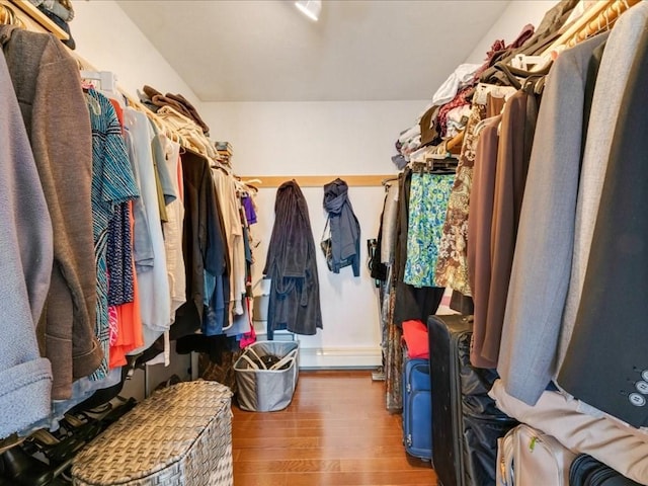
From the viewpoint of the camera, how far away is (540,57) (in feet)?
3.00

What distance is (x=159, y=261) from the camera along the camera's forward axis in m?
0.87

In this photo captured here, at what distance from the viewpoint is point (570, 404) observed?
0.73m

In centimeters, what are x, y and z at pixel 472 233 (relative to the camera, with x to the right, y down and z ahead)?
(43, -3, 86)

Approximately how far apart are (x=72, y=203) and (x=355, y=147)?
231 centimetres

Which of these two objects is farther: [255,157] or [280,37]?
[255,157]

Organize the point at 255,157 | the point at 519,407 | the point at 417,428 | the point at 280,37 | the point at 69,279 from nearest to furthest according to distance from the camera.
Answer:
the point at 69,279, the point at 519,407, the point at 417,428, the point at 280,37, the point at 255,157

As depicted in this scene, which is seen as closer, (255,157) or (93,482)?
(93,482)

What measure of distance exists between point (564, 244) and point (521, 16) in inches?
61.2

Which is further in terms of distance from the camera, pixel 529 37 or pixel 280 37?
pixel 280 37

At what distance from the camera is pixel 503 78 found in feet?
3.31

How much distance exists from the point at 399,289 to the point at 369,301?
3.04 feet

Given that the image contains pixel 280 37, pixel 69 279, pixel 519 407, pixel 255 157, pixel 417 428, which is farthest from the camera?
pixel 255 157

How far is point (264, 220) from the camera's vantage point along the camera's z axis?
8.63 feet

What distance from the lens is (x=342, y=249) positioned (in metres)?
2.48

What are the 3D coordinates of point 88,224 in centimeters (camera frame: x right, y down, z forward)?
(-47, -4, 60)

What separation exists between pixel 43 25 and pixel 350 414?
2245 millimetres

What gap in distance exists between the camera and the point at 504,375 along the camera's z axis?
572 millimetres

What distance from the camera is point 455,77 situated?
1483 mm

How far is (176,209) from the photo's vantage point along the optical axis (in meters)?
1.05

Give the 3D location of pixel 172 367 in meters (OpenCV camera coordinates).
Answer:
(-1.06, 0.87, 2.08)

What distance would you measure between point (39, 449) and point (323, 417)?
4.60ft

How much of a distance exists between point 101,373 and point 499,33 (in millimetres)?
2274
